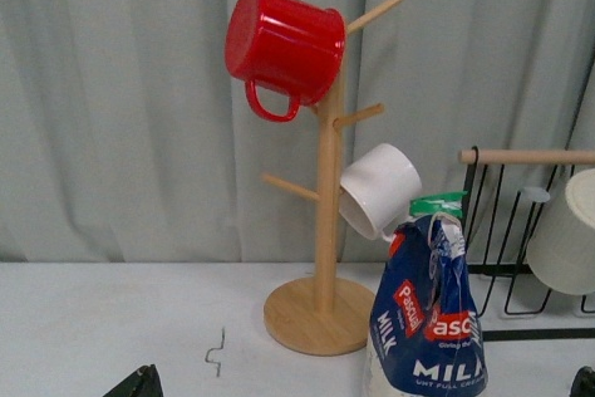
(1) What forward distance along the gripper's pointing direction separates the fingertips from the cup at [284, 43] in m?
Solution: 0.303m
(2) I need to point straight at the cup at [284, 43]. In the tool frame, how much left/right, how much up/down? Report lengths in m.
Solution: left by 0.027m; up by 0.029m
